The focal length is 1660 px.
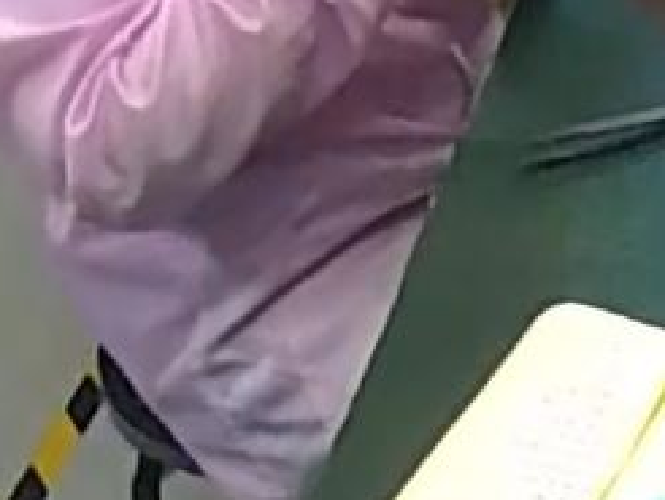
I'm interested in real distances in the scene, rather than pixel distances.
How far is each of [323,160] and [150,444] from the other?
27.3 centimetres

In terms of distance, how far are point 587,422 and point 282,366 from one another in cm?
46.5

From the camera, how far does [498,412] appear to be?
1.959 ft

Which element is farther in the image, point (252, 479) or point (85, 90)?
point (252, 479)

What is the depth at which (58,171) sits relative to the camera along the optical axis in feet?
2.964

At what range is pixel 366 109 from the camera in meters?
1.028

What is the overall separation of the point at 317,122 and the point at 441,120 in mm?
95

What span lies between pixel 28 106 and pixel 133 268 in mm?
189

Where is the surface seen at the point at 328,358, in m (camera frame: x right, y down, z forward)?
(-0.002, 0.066, 1.031)

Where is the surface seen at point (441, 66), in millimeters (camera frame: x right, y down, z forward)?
(70, -118, 1060)

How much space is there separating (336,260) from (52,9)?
258 mm

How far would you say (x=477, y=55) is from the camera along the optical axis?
1.080 metres

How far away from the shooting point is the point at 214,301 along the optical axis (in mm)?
1039

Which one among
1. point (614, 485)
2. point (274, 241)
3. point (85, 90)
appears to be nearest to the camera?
point (614, 485)

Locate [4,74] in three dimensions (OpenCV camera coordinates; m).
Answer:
(-0.175, -0.094, 0.898)

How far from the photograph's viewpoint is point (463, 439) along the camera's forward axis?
59.2 cm

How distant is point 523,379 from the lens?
23.92 inches

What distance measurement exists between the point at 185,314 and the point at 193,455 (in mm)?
123

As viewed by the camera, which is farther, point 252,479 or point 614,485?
point 252,479

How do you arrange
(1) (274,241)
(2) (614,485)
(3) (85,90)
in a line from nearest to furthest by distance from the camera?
(2) (614,485), (3) (85,90), (1) (274,241)

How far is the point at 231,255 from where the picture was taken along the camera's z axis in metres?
1.034

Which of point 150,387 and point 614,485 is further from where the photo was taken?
point 150,387

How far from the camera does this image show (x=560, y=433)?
1.916 ft
